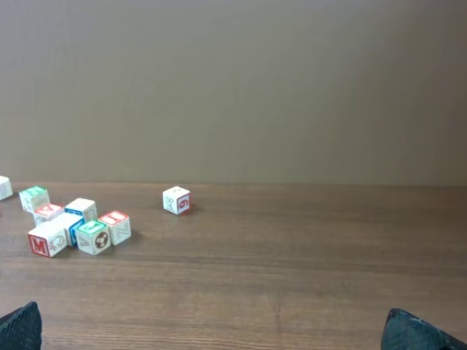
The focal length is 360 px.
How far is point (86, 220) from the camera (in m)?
0.490
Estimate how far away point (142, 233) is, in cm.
48.2
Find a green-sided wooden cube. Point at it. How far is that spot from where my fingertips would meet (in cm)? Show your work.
Where the fingertips would meet: pixel (211, 325), depth ≈ 9.5 cm
Green-sided wooden cube: pixel (92, 231), depth ≈ 42.9 cm
Forward = object depth - fingertip depth = 42.9 - 9.5 = 33.4 cm
Right of the fingertips ≈ -14.5 cm
Down from the fingertips ≈ 0.8 cm
Distance = √(forward² + right² + down²) = √(33.4² + (-14.5)² + 0.8²) = 36.4 cm
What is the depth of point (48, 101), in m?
0.584
